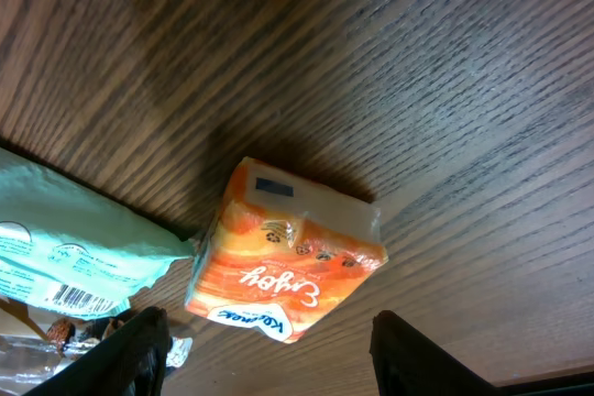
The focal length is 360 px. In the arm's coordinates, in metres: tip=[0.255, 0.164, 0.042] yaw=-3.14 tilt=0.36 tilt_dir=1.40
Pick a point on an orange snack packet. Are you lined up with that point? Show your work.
Orange snack packet: pixel (292, 249)
Spot straight below the gripper: (278, 250)
Gap right in the picture ≈ 0.004 m
Gap up in the picture ≈ 0.001 m
Picture right, in the arm's axes = (cos(yaw), sin(yaw)) = (cos(-3.14), sin(-3.14)) = (-1.000, -0.002)
Picture up, in the arm's axes = (-sin(yaw), cos(yaw)) = (0.002, -1.000)
Move = gap right · picture right + gap up · picture up = 0.004 · (-1.000, -0.002) + 0.001 · (0.002, -1.000) = (-0.004, -0.001) m
Goal = tip + move = (0.255, 0.164) + (-0.004, -0.001) = (0.251, 0.163) m
Length of the move = √((-0.004)² + (-0.001)²) = 0.004 m
Lined up (within 0.02 m)? 0.004 < 0.02, so yes
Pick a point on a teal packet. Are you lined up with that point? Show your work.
Teal packet: pixel (28, 235)
Spot straight below the gripper: (278, 250)
Gap right in the picture ≈ -0.083 m
Gap up in the picture ≈ -0.001 m
Picture right, in the arm's axes = (cos(yaw), sin(yaw)) = (cos(-3.14), sin(-3.14)) = (-1.000, -0.002)
Picture up, in the arm's axes = (-sin(yaw), cos(yaw)) = (0.002, -1.000)
Move = gap right · picture right + gap up · picture up = -0.083 · (-1.000, -0.002) + (-0.001) · (0.002, -1.000) = (0.083, 0.001) m
Goal = tip + move = (0.255, 0.164) + (0.083, 0.001) = (0.338, 0.165) m
Length of the move = √(0.083² + 0.001²) = 0.083 m
Lined up (within 0.02 m)? 0.083 ≥ 0.02, so no
